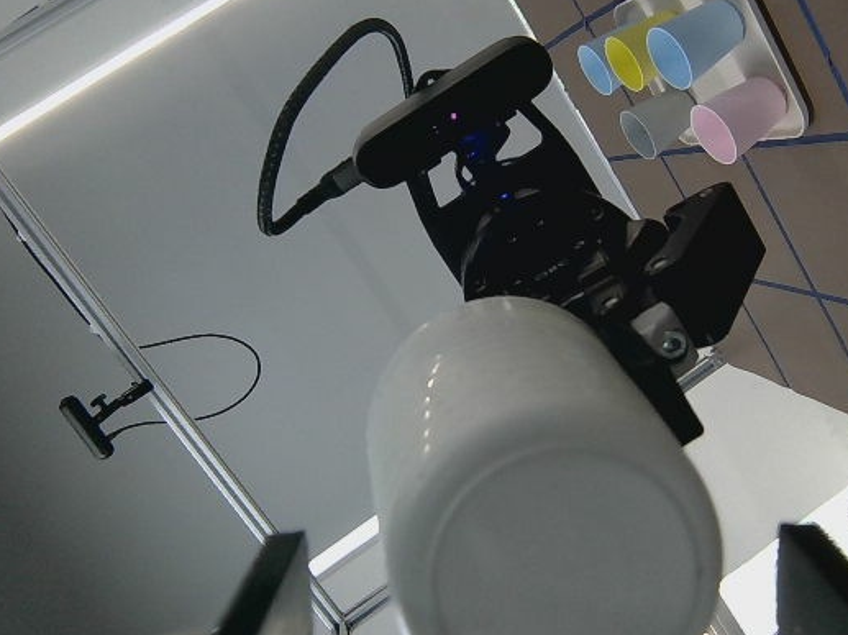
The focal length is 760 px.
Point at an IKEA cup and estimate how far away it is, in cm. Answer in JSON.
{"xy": [692, 41], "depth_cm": 81.3}
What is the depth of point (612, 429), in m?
0.163
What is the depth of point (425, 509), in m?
0.162
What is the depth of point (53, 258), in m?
1.245
